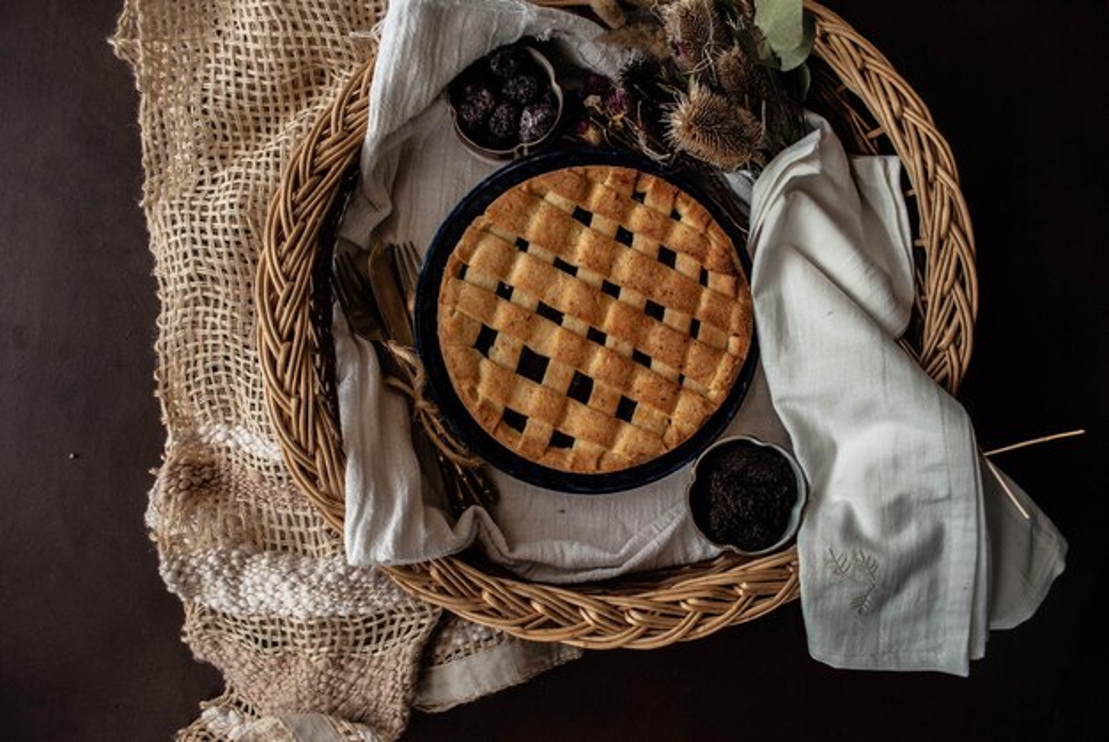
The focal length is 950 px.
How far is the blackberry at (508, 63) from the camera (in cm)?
103.6
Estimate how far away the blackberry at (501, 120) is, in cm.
103.7
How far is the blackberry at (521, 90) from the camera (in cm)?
103.3
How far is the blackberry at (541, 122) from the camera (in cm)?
103.1
